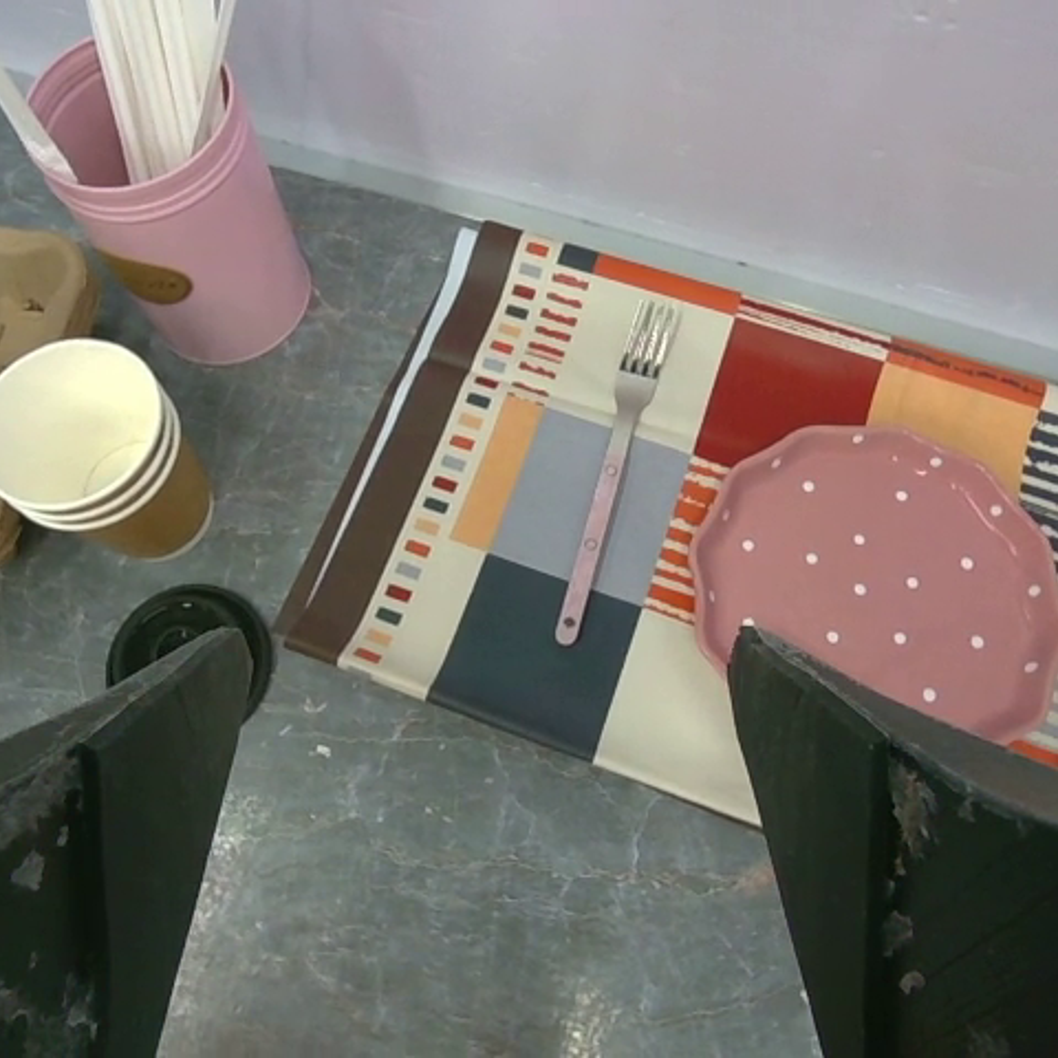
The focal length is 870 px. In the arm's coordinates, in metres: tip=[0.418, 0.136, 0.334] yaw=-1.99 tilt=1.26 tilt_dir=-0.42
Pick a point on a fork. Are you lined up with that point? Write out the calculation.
Fork: at (657, 320)
Going straight down, the gripper lands at: (509, 810)
Error right in the picture ≈ 0.097 m
Error up in the picture ≈ 0.286 m
Picture right, in the arm's axes = (cos(yaw), sin(yaw)) = (cos(-1.99), sin(-1.99)) = (-0.407, -0.913)
Picture up, in the arm's axes = (-sin(yaw), cos(yaw)) = (0.913, -0.407)
Move = error right × picture right + error up × picture up = 0.097 × (-0.407, -0.913) + 0.286 × (0.913, -0.407) = (0.222, -0.205) m
Goal = tip + move = (0.418, 0.136) + (0.222, -0.205) = (0.640, -0.069) m
Distance to move = √(0.222² + (-0.205)²) = 0.302 m
Lined up (within 0.02 m)? 0.302 ≥ 0.02, so no
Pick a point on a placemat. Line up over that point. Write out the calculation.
Placemat: at (430, 585)
Going straight down, the gripper lands at: (509, 810)
Error right in the picture ≈ -0.042 m
Error up in the picture ≈ 0.121 m
Picture right, in the arm's axes = (cos(yaw), sin(yaw)) = (cos(-1.99), sin(-1.99)) = (-0.407, -0.913)
Picture up, in the arm's axes = (-sin(yaw), cos(yaw)) = (0.913, -0.407)
Move = error right × picture right + error up × picture up = -0.042 × (-0.407, -0.913) + 0.121 × (0.913, -0.407) = (0.128, -0.011) m
Goal = tip + move = (0.418, 0.136) + (0.128, -0.011) = (0.546, 0.125) m
Distance to move = √(0.128² + (-0.011)²) = 0.128 m
Lined up before moving (within 0.02 m)? 0.128 ≥ 0.02, so no
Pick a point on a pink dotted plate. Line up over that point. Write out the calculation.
Pink dotted plate: at (871, 545)
Going straight down, the gripper lands at: (509, 810)
Error right in the picture ≈ 0.203 m
Error up in the picture ≈ 0.136 m
Picture right, in the arm's axes = (cos(yaw), sin(yaw)) = (cos(-1.99), sin(-1.99)) = (-0.407, -0.913)
Picture up, in the arm's axes = (-sin(yaw), cos(yaw)) = (0.913, -0.407)
Move = error right × picture right + error up × picture up = 0.203 × (-0.407, -0.913) + 0.136 × (0.913, -0.407) = (0.042, -0.241) m
Goal = tip + move = (0.418, 0.136) + (0.042, -0.241) = (0.460, -0.105) m
Distance to move = √(0.042² + (-0.241)²) = 0.245 m
Lined up before moving (within 0.02 m)? 0.245 ≥ 0.02, so no
